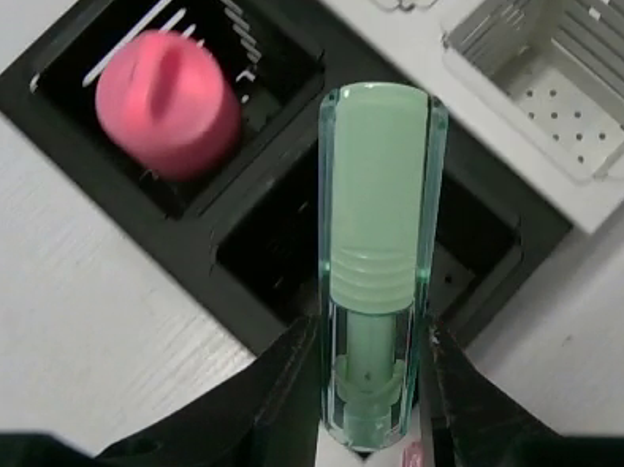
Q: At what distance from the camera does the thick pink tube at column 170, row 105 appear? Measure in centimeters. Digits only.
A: 19.7
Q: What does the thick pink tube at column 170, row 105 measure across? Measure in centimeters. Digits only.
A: 4.1
